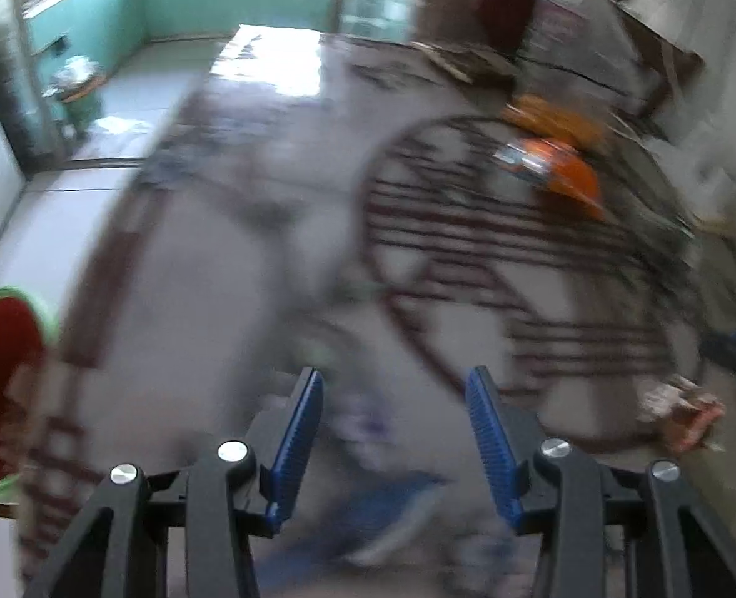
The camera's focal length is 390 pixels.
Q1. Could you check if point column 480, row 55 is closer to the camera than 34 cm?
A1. Nope.

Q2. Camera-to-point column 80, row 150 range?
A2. ~133.2 cm.

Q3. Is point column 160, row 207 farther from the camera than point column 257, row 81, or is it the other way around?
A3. Point column 257, row 81.

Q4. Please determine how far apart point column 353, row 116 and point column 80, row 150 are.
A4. ~169.8 cm.

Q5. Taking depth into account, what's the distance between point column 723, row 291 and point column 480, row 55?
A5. ~52.7 cm.

